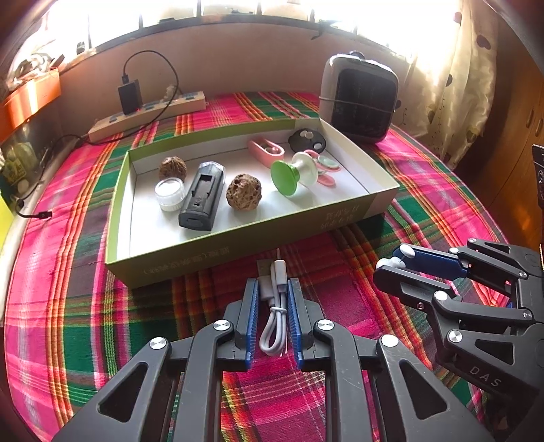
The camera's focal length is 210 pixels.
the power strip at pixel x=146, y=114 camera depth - 29.8 centimetres.
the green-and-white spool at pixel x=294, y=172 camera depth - 17.3 centimetres.
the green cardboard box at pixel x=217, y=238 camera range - 11.9 centimetres.
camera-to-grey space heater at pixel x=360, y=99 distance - 22.9 centimetres.
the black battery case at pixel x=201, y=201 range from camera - 15.4 centimetres.
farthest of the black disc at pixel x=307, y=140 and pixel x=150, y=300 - The black disc at pixel x=307, y=140.
